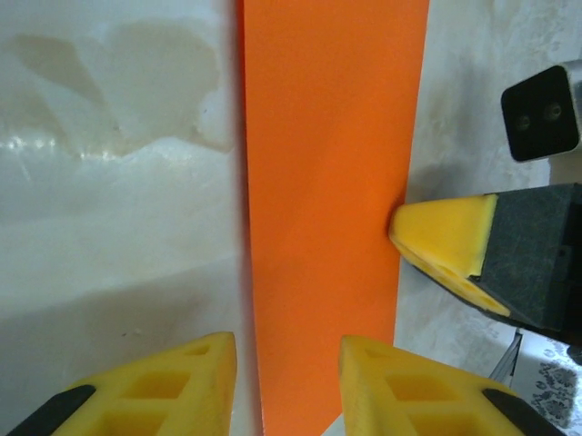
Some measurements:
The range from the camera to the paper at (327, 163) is 12 cm.
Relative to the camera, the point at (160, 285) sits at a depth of 9 cm.
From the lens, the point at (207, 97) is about 8 cm away.
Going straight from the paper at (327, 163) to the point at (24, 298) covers 9 cm.
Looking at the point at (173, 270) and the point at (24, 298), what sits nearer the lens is the point at (24, 298).
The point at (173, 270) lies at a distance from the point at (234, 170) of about 3 cm.
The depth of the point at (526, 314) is 14 cm.
